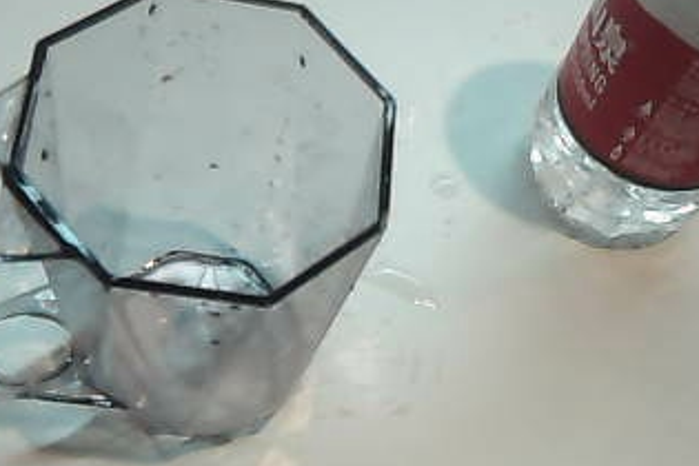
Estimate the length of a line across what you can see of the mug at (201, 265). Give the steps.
Actual span: about 10.0 cm
Edges: (32, 56), (295, 380)
Span in the image = sqrt((295 - 32)^2 + (380 - 56)^2) = 417 px
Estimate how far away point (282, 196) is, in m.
0.283
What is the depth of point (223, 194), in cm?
29.0
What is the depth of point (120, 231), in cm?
29.4
